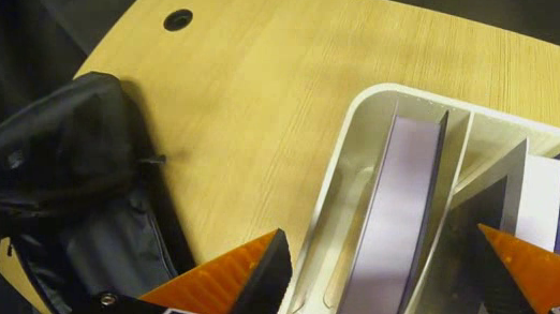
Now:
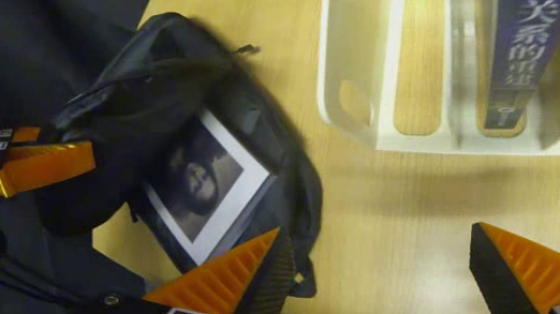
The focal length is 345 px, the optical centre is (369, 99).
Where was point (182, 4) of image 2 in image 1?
[133, 69]
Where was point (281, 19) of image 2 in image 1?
[232, 149]
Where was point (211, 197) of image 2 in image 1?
hidden
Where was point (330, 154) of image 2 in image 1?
hidden
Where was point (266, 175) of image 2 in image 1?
hidden
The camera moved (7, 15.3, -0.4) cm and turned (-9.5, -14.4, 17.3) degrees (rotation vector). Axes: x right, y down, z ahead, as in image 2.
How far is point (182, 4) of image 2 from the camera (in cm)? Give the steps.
In image 1: (133, 69)
Lens distortion: too large to triangulate
Estimated depth ≈ 54.7 cm
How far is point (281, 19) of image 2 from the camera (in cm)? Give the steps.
In image 1: (232, 149)
Lens distortion: too large to triangulate
Estimated depth ≈ 44.0 cm
